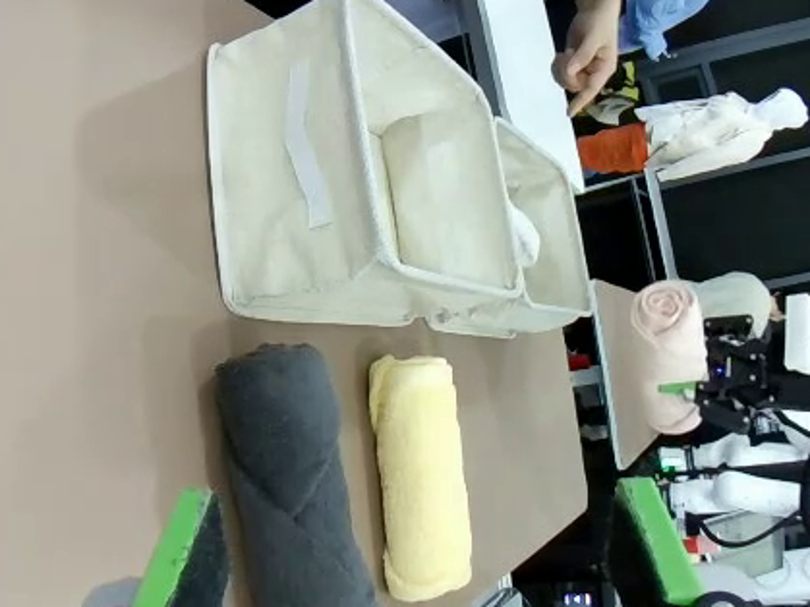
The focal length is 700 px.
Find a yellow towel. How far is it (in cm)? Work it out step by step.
Location: (412, 401)
Endpoints: (409, 360), (432, 598)
Apparent size = sqrt((432 - 409)**2 + (598 - 360)**2) = 239 px
Physical size ~ 20.7 cm
Distance from the camera = focal length * physical size / apparent size = 700 * 20.7 / 239 = 60.6 cm
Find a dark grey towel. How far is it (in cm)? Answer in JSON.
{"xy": [308, 577], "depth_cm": 41.0}
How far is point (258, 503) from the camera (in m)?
0.42
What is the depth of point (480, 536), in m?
0.78
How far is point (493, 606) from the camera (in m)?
1.10
